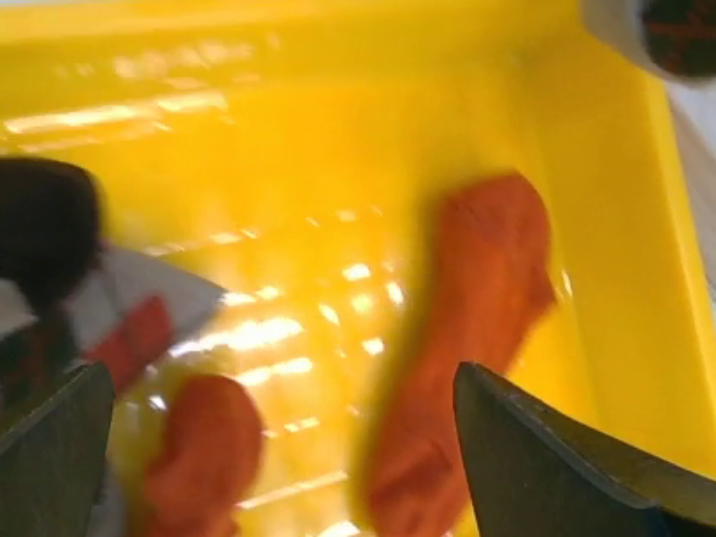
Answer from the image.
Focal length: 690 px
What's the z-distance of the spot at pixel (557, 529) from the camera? I'd estimate 4 inches.
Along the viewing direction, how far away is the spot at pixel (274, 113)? Approximately 11 inches.
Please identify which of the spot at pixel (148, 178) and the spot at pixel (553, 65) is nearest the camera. The spot at pixel (148, 178) is nearer the lens.
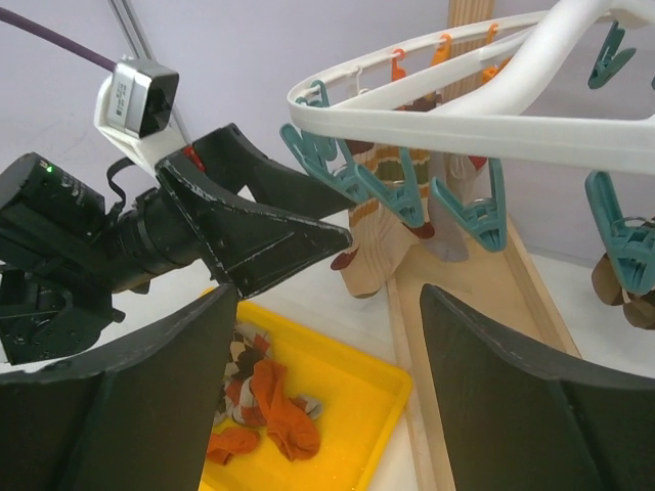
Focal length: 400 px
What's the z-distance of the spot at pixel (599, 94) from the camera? I'd estimate 21 inches.
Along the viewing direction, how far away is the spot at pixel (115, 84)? Approximately 9 inches.
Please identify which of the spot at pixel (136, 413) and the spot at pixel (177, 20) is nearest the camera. The spot at pixel (136, 413) is nearer the lens.
